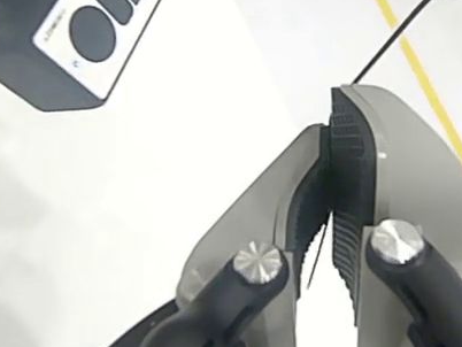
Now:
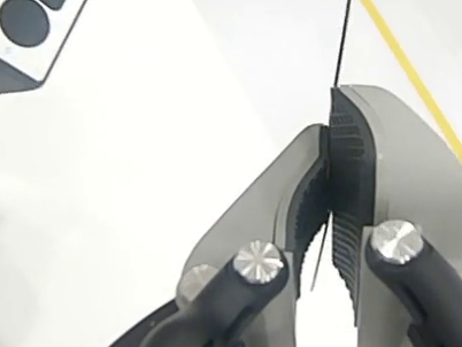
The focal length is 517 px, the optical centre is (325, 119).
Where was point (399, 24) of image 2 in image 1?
[414, 33]
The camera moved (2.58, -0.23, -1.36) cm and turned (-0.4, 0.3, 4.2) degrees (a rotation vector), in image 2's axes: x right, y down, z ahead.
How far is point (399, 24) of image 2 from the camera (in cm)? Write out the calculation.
Same point in image 1: (414, 33)
Lens distortion: small
Without the rotation = (414, 33) rotated by (0.4, -0.3, -4.2) degrees = (405, 23)
Shift in x = 405 - 399 = 6 px, too small to triangulate
Depth by eye ≈ 239.4 cm
